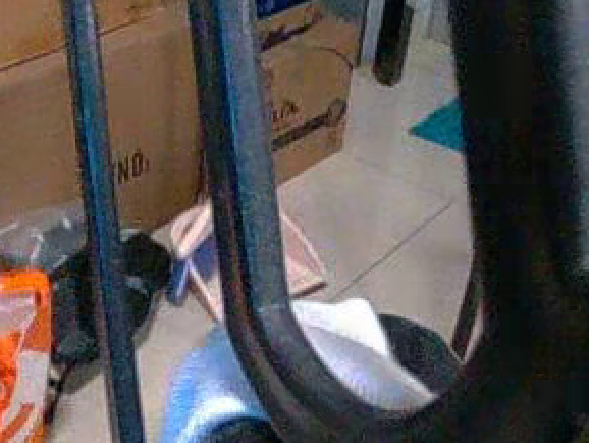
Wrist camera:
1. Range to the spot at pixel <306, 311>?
0.08 m
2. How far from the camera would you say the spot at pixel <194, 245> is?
1.35 m
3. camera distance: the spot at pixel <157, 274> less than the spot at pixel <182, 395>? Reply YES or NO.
NO
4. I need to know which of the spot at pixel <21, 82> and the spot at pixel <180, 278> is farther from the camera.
The spot at pixel <180, 278>
